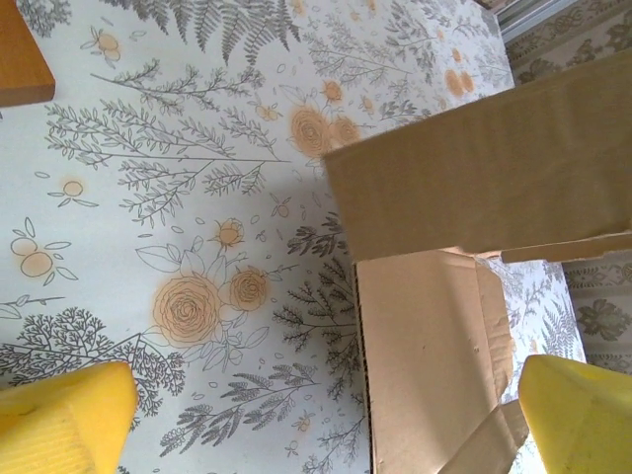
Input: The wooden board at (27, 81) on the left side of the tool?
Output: yep
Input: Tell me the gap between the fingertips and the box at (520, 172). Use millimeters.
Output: approximately 98 mm
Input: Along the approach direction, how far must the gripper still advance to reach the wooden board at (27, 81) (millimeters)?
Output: approximately 125 mm
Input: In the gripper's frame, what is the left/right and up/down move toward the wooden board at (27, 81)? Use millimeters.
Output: left by 141 mm; up by 60 mm
